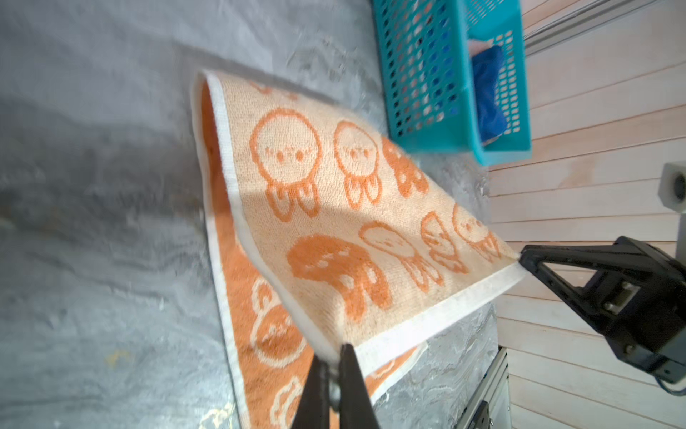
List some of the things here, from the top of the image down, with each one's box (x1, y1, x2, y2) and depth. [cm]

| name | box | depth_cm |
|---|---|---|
| turquoise plastic basket | [373, 0, 531, 166] | 24.2 |
| blue cloth | [472, 45, 507, 142] | 40.3 |

